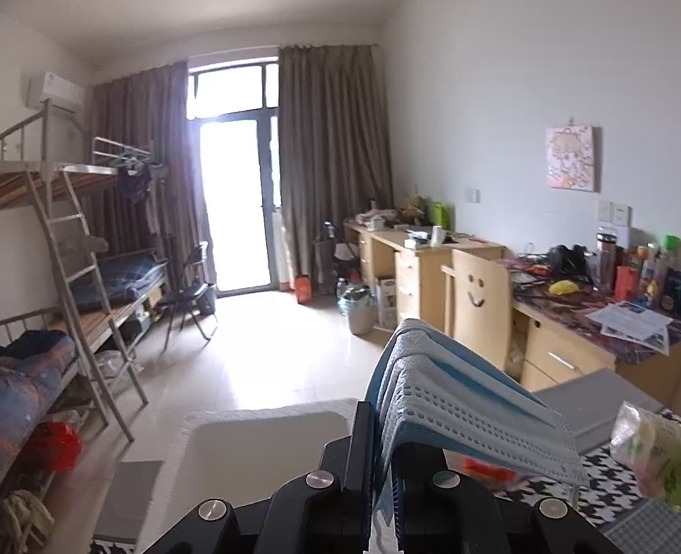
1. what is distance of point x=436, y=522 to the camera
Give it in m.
Estimated at 0.061 metres.
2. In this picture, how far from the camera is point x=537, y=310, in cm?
Somewhere near 88.6 centimetres.
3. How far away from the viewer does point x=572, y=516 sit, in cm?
Its depth is about 5.0 centimetres.
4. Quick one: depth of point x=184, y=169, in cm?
327.2 centimetres or so.
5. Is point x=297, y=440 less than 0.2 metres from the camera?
nope
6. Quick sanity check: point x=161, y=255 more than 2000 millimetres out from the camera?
yep
